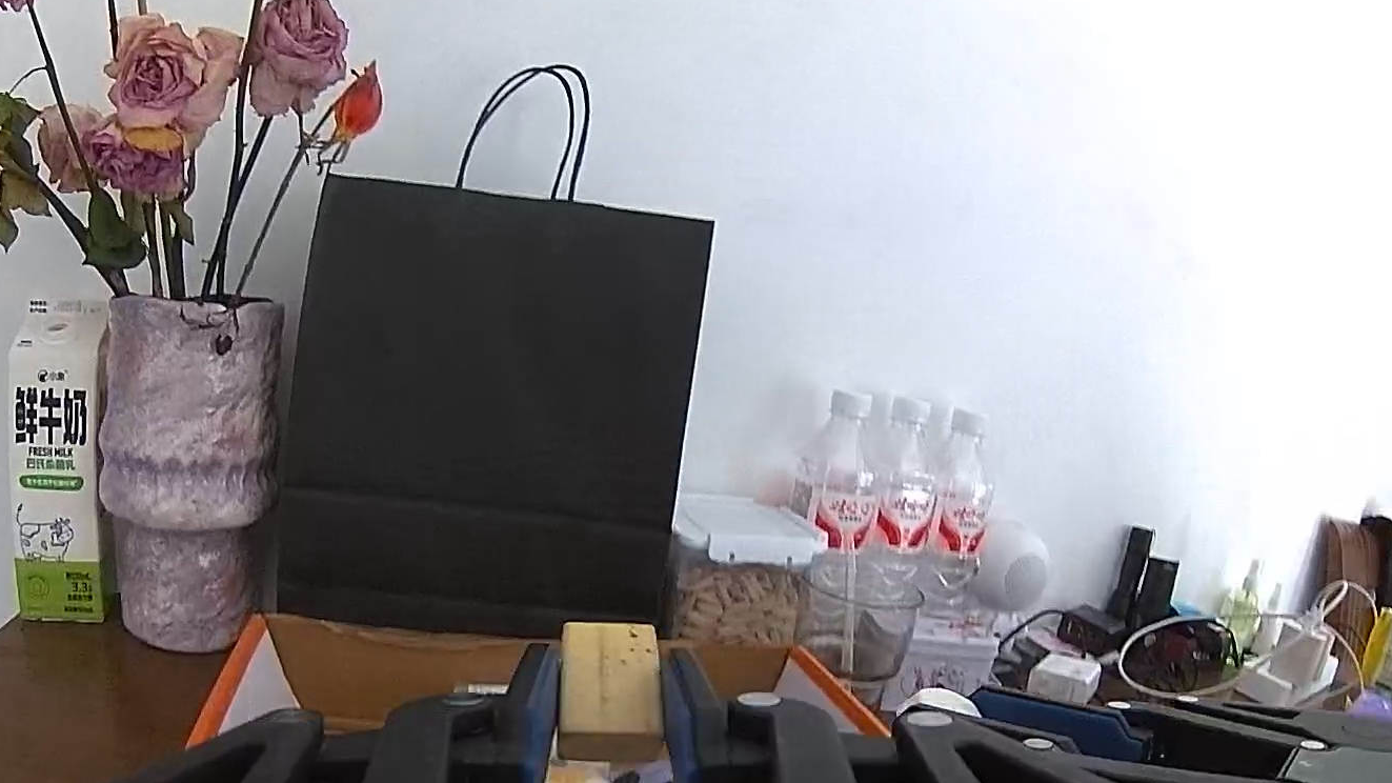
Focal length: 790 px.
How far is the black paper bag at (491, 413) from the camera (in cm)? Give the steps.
Physical size ≈ 24.5 cm
Edges: (292, 389), (682, 436)
Size in pixels = √((682 − 292)² + (436 − 389)²) = 393 px
Depth = focal length × physical size / size in pixels = 790 × 24.5 / 393 = 49.2 cm
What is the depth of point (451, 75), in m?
0.53
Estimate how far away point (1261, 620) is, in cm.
69.8
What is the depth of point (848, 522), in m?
0.59
